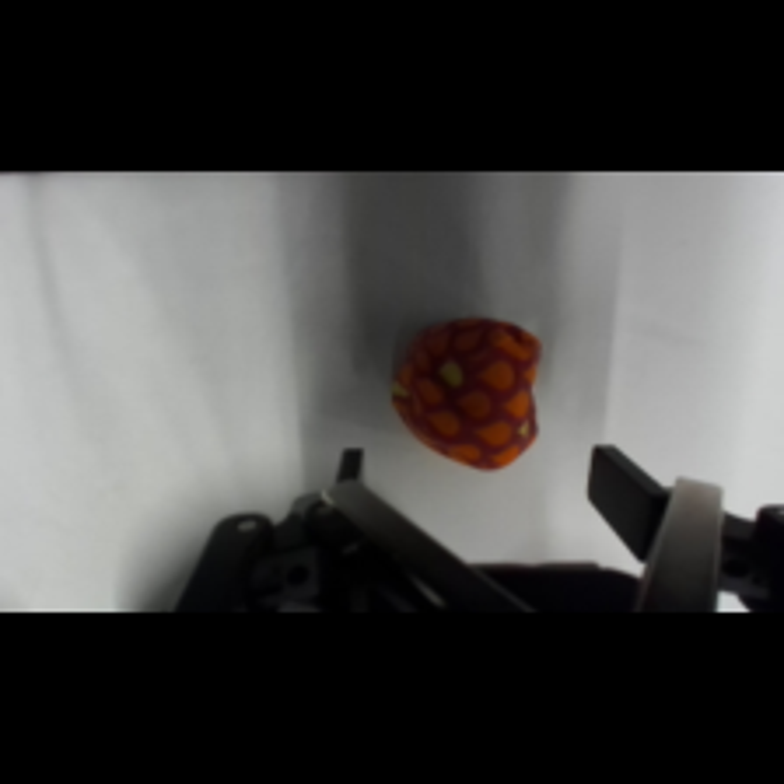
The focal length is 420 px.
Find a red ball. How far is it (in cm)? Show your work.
Location: (467, 390)
Edge pixels: (465, 320), (465, 463)
Span in the image = 463 - 320 = 143 px
Real span ≈ 5.8 cm
Distance from the camera = focal length × real span / span in the image = 420 × 5.8 / 143 = 17.0 cm
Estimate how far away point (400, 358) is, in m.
0.207
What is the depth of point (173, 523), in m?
0.220
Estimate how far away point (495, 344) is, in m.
0.163
